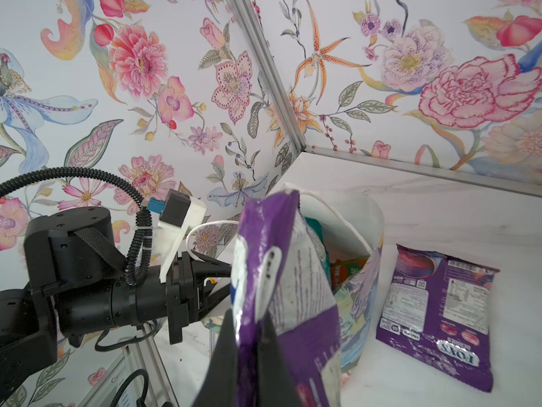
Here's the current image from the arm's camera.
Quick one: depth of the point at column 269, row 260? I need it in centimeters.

8.1 cm

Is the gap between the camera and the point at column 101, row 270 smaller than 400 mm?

yes

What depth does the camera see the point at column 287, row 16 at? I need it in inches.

20.9 in

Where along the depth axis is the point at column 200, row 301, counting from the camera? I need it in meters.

0.272 m

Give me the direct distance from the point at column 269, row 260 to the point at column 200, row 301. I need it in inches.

9.0 in

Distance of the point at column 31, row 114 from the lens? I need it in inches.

14.1 in

